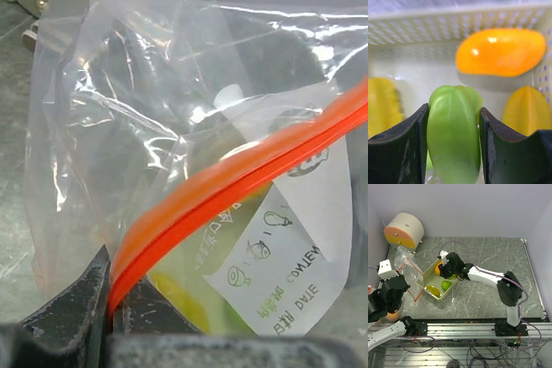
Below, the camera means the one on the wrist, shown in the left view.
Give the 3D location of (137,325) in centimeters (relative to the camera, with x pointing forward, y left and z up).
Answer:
(7.9, 0.9, -2.7)

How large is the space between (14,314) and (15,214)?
0.114 meters

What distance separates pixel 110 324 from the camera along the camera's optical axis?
0.085m

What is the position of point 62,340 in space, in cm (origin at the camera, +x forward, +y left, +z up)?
(6.9, 2.1, -2.7)

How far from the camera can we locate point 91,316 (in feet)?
0.274

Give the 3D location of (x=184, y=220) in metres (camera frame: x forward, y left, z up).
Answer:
(0.064, 0.000, -0.006)

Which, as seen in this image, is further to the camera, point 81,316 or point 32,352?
point 81,316

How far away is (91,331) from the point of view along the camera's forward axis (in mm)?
73

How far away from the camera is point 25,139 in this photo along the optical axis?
510 millimetres

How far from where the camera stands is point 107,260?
0.410 ft

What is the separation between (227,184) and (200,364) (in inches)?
1.40

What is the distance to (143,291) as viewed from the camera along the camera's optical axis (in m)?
0.099

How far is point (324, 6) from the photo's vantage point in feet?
2.323

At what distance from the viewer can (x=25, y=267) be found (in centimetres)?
44.2

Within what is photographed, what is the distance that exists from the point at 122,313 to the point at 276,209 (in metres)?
0.077

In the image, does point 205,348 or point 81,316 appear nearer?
point 205,348

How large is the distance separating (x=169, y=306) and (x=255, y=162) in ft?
0.137

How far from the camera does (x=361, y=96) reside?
0.225ft

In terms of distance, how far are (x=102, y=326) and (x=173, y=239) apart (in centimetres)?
2.8

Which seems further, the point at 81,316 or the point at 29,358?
the point at 81,316

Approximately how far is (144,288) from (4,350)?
2.60 inches
